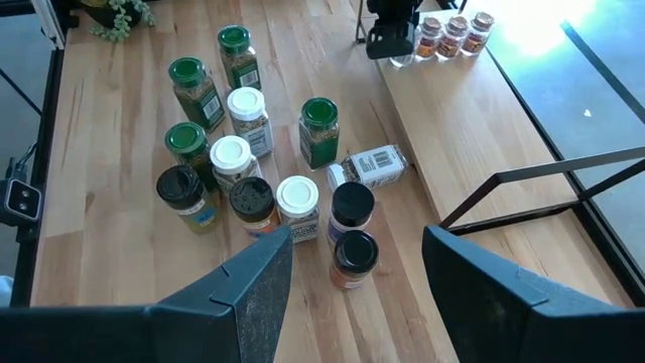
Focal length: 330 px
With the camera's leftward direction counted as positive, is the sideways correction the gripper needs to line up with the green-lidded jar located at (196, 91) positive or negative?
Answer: positive
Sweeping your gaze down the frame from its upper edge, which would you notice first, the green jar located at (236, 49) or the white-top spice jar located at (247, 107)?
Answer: the green jar
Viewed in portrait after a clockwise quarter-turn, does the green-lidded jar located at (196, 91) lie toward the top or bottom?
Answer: top
